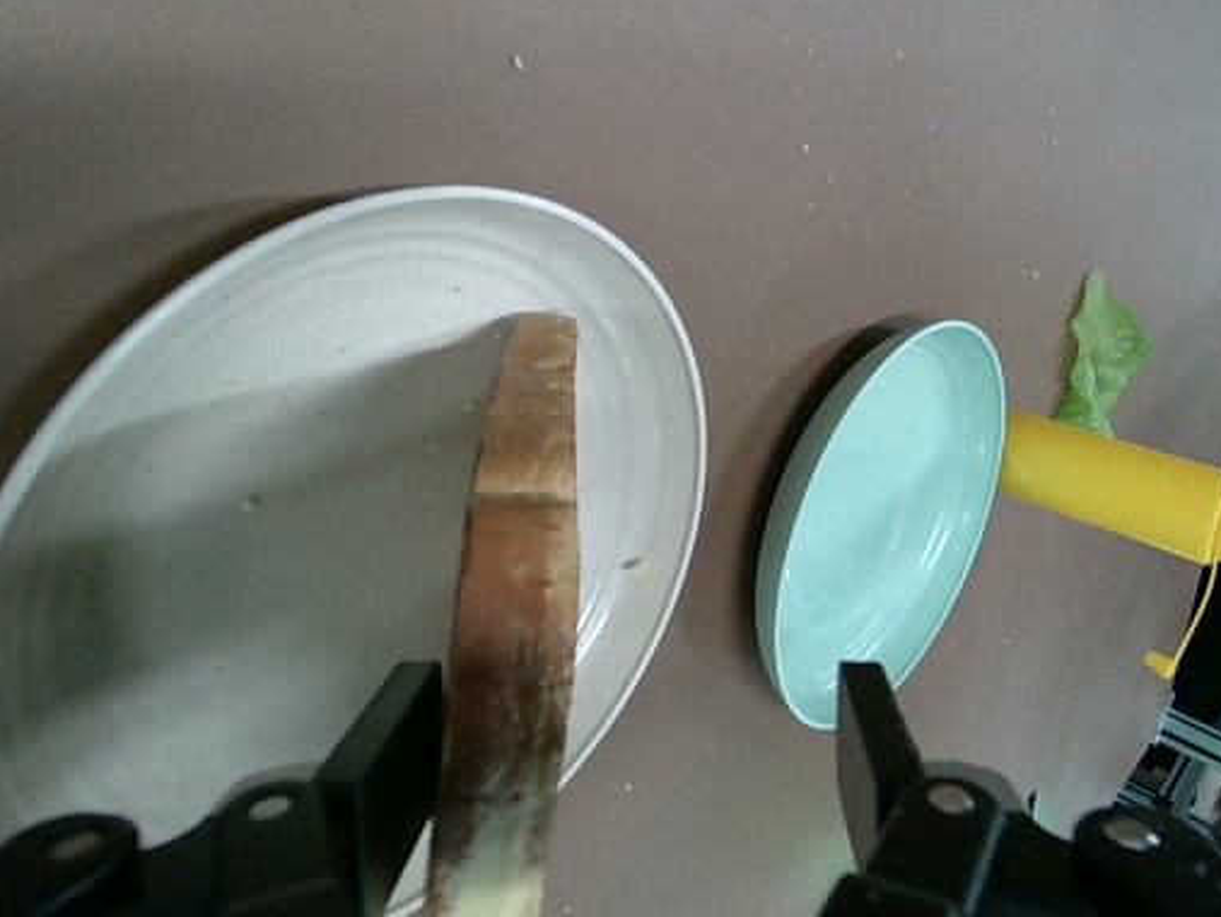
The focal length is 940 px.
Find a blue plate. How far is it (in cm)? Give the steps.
Position in the image: (889, 483)
Opposite edges: (809, 725), (943, 322)
Span in the image = sqrt((943 - 809)^2 + (725 - 322)^2) = 425 px
Physical span ≈ 19.7 cm
Depth = focal length * physical span / span in the image = 940 * 19.7 / 425 = 43.6 cm
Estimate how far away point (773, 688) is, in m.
0.445
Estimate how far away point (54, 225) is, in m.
0.179
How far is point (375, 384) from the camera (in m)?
0.230
